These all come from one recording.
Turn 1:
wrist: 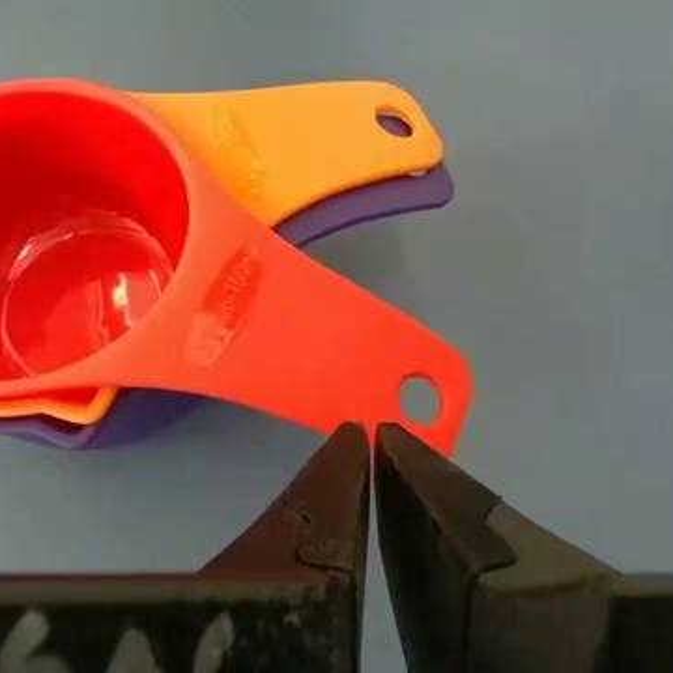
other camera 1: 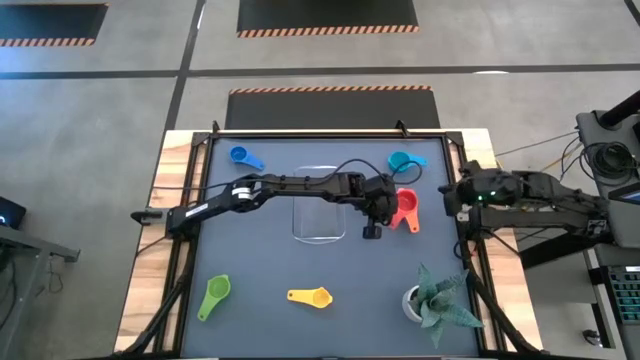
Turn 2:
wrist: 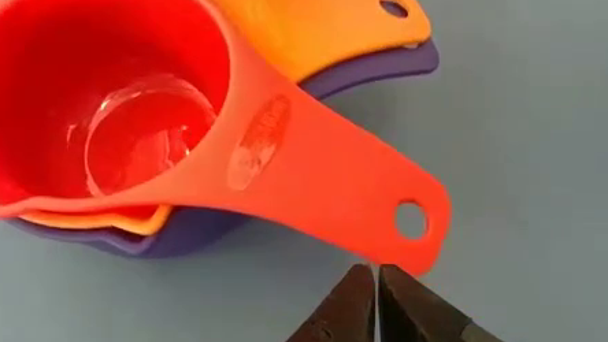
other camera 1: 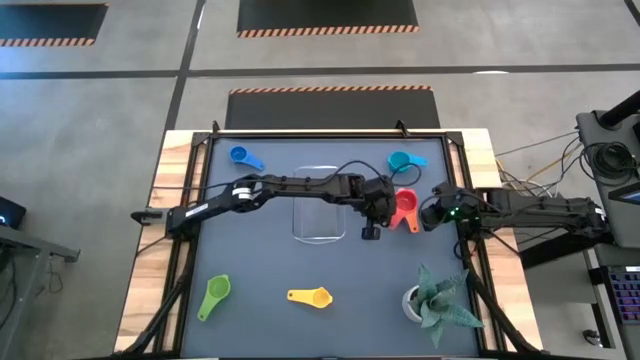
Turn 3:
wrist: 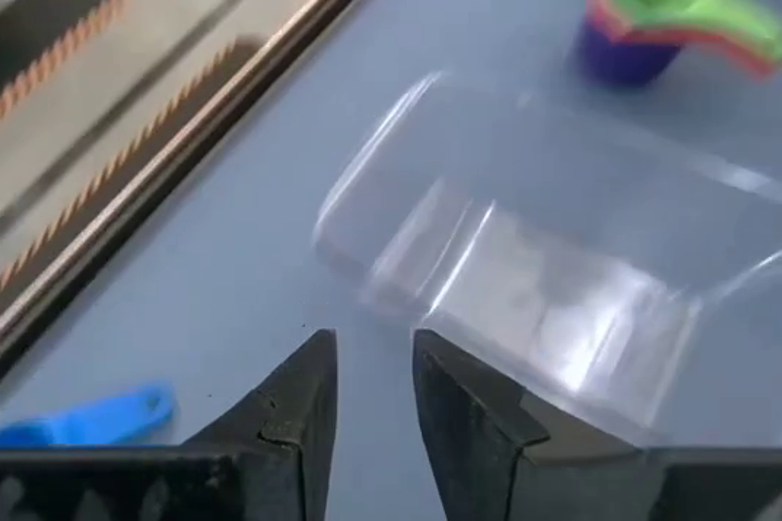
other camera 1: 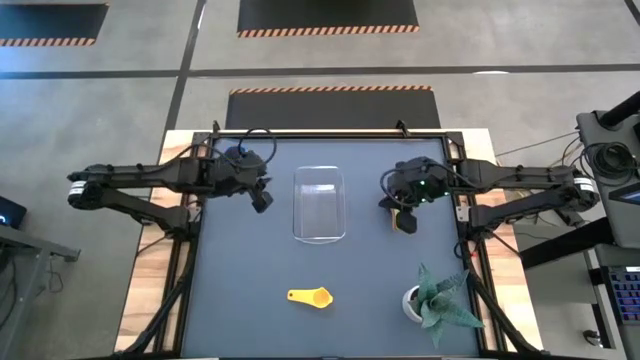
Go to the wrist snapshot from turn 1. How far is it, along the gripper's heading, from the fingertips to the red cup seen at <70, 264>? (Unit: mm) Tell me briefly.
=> I'd say 54 millimetres.
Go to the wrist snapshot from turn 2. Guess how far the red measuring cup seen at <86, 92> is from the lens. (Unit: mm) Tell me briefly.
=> Maybe 144 millimetres.
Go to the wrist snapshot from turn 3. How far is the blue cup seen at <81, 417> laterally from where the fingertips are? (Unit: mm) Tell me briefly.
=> Best guess: 181 millimetres left.
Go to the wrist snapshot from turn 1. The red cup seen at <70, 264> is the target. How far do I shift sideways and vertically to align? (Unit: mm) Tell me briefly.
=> I'd say 73 millimetres left and 22 millimetres up.
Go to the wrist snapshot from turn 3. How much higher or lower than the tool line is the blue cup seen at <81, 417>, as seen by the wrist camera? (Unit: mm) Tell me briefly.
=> I'd say 149 millimetres down.
